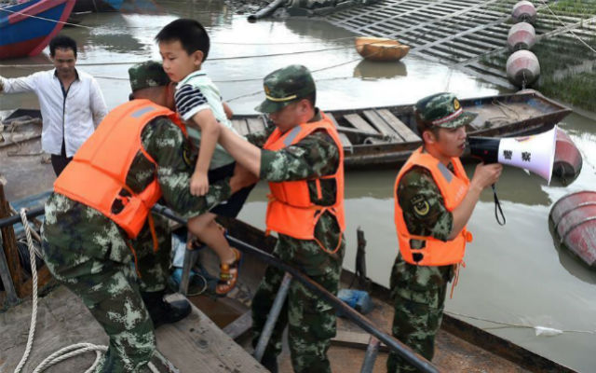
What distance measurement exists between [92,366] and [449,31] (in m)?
22.7

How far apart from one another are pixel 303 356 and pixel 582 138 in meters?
12.8

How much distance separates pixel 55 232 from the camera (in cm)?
233

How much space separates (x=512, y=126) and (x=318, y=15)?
22.4 meters

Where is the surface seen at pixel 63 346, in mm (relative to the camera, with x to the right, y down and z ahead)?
(-1572, 1072, 3117)

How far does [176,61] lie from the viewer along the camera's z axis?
104 inches

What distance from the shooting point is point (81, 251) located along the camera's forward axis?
7.67ft

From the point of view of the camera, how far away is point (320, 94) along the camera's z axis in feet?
52.9

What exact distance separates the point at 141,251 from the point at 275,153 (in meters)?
1.36

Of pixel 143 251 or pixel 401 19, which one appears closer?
pixel 143 251

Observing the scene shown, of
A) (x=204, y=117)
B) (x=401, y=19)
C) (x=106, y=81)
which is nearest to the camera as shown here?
(x=204, y=117)

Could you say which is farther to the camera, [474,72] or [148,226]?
[474,72]

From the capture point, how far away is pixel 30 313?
3404 mm

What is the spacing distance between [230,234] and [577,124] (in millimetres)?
12570

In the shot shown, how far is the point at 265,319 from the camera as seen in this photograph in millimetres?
3416

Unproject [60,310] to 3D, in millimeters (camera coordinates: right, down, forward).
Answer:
(-1766, 919, 3461)

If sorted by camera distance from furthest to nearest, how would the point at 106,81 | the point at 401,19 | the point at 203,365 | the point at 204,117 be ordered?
the point at 401,19 → the point at 106,81 → the point at 203,365 → the point at 204,117

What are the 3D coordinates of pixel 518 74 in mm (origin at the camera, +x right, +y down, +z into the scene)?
(7450, -3796, 15711)

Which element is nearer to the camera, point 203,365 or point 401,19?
point 203,365

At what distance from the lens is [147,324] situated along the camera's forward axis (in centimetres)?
255

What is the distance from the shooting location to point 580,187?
10.0m

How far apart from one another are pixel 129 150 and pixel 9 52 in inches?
797

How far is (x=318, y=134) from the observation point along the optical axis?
2674mm
